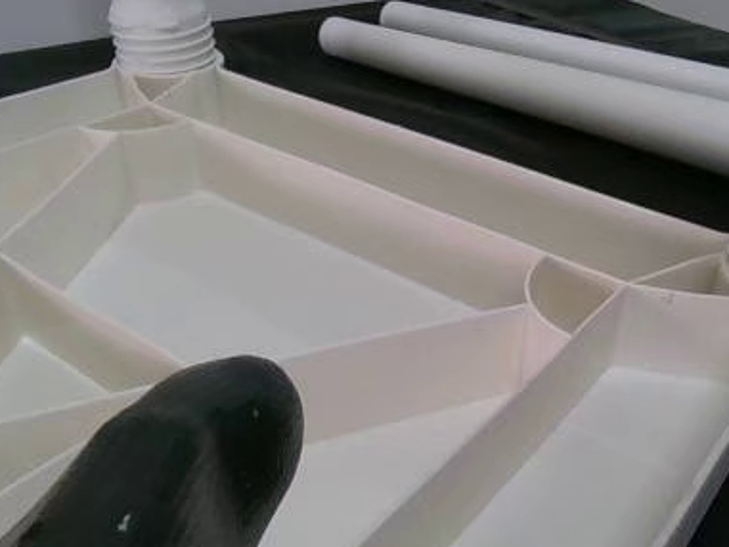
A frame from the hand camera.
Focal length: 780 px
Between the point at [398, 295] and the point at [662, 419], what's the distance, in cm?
10.5 cm

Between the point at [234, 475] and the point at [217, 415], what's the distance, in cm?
0.7 cm

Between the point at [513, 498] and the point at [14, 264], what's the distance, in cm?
16.5 cm

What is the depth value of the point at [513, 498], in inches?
7.7 in

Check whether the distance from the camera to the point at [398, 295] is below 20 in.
yes

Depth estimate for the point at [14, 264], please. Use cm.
25.3 cm

